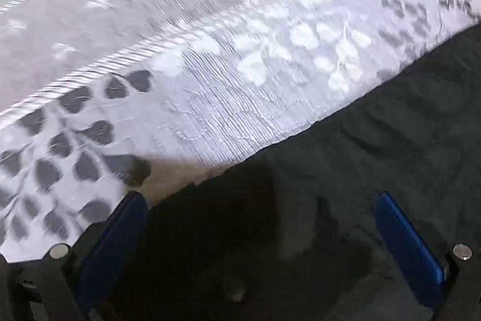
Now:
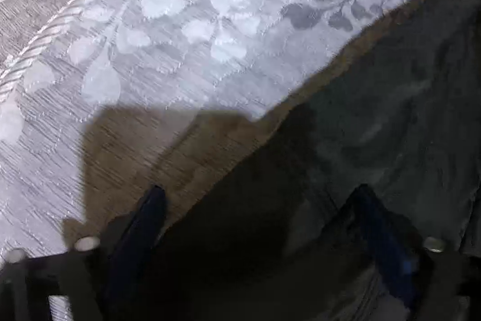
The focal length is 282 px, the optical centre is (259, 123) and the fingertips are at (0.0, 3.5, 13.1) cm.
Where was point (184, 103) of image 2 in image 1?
[304, 104]
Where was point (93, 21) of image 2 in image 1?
[255, 29]
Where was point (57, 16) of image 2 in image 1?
[228, 13]
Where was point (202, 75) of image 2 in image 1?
[319, 92]
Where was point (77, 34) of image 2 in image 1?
[242, 31]
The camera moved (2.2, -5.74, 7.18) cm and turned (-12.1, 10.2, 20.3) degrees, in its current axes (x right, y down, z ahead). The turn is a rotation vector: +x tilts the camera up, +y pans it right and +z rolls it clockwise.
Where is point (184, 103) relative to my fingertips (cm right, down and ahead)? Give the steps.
Match in image 1: (304, 104)
Lens distortion: small
With the camera's turn undone = (304, 104) rotated by (12.1, -10.2, -20.3) degrees = (235, 38)
Parallax in y = 38 − 103 = -65 px
Pixels from centre = 38 − 123 = -85 px
Depth = (focal length × move down − pixels from centre × move ahead) / parallax = (282 × (-5.74) − (-85) × 7.18) / (-65) = (-1618.68 − (-610.3)) / (-65) = -1008.38 / (-65) = 15.5 cm
Right of the camera ≈ -4.3 cm
Down from the camera ≈ -1.1 cm
From the fingertips = (right, down, depth) − fingertips = (-4.3, -1.1, 15.5) − (0.0, 3.5, 13.1) = (-4.3, -4.6, 2.4) cm
Between the fingers? no
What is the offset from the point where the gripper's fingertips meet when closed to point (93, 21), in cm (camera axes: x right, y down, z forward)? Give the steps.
Match in image 1: (255, 29)
Lens distortion: too large to triangulate
Estimated depth ≈ 15.1 cm
Right of the camera ≈ -10.8 cm
Down from the camera ≈ -6.5 cm
From the fingertips = (right, down, depth) − fingertips = (-10.8, -6.5, 15.1) − (0.0, 3.5, 13.1) = (-10.8, -10.0, 2.0) cm
Between the fingers? no
